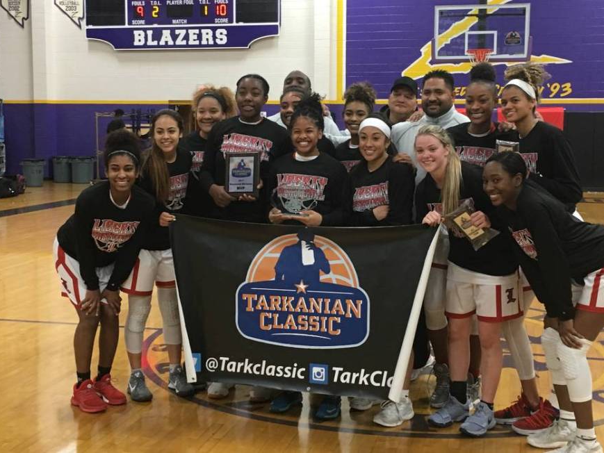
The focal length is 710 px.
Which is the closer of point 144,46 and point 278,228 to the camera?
point 278,228

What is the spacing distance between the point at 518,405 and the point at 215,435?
5.12ft

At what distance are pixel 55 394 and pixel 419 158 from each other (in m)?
2.40

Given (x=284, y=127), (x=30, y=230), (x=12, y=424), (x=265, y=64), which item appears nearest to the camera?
(x=12, y=424)

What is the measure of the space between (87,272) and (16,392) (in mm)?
891

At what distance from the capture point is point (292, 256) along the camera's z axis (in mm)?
3636

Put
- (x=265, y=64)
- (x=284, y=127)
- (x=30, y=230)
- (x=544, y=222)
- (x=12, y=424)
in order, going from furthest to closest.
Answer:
(x=265, y=64) > (x=30, y=230) > (x=284, y=127) > (x=12, y=424) > (x=544, y=222)

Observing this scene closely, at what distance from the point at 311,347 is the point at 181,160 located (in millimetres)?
1300

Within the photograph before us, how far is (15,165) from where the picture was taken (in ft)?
57.0

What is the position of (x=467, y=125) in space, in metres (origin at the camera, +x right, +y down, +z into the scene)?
(0.91, -0.55, 3.88)

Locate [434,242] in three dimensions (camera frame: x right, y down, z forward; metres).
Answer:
(0.66, 0.08, 3.52)

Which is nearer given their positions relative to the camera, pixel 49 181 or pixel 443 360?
pixel 443 360

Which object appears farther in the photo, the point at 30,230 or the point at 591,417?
the point at 30,230

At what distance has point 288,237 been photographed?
11.9ft

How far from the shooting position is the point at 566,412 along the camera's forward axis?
3.35m

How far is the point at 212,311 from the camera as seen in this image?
12.3ft

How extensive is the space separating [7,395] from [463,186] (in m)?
2.74

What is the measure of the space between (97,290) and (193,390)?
0.79 metres

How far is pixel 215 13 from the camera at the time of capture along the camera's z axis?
15.6 m

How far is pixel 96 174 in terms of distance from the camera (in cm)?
1704

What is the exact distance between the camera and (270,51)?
51.1 feet

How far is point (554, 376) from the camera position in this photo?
3356 millimetres

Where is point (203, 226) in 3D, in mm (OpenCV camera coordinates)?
(-523, 2, 3784)
